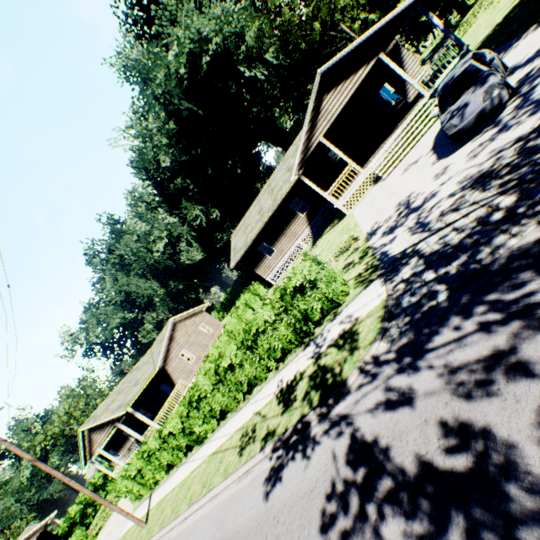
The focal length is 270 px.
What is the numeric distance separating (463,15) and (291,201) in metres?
32.1

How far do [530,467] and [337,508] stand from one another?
3.11 meters

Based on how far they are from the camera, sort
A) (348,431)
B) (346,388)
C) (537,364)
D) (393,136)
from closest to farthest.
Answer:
(537,364) < (348,431) < (346,388) < (393,136)

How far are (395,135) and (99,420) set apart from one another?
3001 centimetres

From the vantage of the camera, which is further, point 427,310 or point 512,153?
point 512,153

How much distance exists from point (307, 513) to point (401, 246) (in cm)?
734

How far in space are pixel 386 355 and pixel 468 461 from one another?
2.62 metres

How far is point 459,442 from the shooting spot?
362 centimetres

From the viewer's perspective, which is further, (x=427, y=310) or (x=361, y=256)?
(x=361, y=256)

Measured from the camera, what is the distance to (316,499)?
16.9 ft

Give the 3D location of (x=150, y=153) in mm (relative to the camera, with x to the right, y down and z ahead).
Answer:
(-14786, -14472, 33438)

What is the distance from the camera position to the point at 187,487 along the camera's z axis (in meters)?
11.4

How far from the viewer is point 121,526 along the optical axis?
18156 millimetres

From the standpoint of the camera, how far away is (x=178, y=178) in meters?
37.1

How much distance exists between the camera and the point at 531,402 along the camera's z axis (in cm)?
323

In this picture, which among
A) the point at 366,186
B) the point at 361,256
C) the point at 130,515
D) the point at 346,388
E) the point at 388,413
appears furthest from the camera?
the point at 366,186

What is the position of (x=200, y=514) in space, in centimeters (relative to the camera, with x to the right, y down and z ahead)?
(-234, 820, 906)

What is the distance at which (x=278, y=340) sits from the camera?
1080 cm

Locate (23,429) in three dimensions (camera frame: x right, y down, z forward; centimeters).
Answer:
(-6913, 4455, 7562)

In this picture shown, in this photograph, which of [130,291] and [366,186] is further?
[130,291]

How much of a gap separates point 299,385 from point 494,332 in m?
5.64

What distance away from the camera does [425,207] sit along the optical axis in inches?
353

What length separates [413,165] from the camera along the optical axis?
12.9 m
